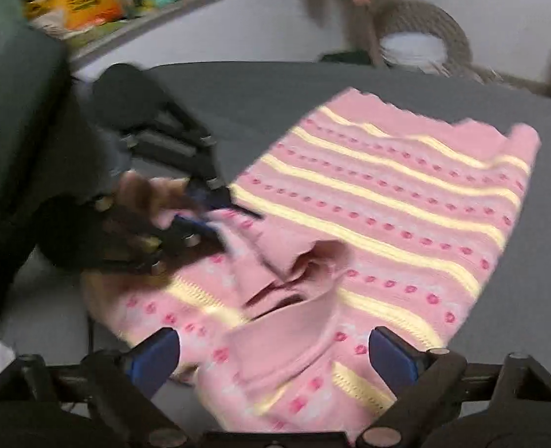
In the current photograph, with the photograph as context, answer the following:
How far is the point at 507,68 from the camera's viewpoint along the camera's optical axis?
4.125 feet

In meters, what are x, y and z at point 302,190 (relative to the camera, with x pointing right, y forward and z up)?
(0.025, 0.338, 0.031)

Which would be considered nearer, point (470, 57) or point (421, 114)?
point (421, 114)

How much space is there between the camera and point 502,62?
1.258 metres

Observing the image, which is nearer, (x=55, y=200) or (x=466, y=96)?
(x=55, y=200)

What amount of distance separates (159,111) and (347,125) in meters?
0.226

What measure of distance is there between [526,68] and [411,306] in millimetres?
1563

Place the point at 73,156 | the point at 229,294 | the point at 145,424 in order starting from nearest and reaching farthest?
the point at 145,424
the point at 73,156
the point at 229,294

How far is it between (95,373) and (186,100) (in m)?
0.629

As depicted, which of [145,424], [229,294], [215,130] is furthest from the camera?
[215,130]

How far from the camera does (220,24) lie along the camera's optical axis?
1.088 meters

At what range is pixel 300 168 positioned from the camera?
0.362 m

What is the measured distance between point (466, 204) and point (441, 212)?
24mm

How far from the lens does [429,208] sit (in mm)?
284

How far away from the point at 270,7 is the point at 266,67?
0.776 metres

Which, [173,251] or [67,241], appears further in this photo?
[173,251]

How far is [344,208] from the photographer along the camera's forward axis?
30.6cm

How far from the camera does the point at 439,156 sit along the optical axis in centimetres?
32.5

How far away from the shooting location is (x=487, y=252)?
232 millimetres

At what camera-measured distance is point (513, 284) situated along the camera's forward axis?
22.2 centimetres

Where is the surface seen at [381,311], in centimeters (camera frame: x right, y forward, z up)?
(6.8, 22.1, -5.5)

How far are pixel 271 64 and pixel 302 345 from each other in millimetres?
586

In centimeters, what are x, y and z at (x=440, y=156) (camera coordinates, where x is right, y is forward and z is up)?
(15.9, 32.5, 6.7)
